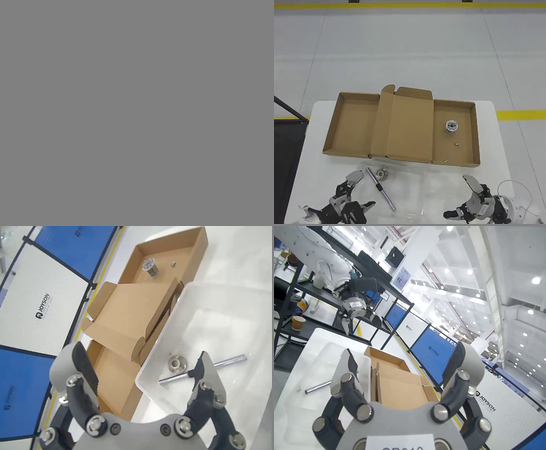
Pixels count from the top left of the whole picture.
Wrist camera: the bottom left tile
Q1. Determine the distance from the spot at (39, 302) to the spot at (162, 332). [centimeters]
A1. 190.5cm

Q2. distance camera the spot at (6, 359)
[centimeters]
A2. 135.5cm

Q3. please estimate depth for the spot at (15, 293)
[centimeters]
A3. 136.8cm

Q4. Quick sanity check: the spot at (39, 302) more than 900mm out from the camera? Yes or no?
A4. yes

